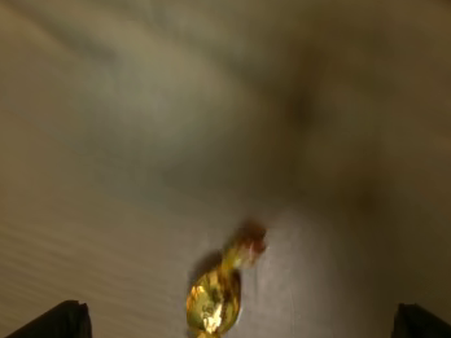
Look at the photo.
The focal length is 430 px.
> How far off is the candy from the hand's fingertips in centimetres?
The gap is 7.0 centimeters.
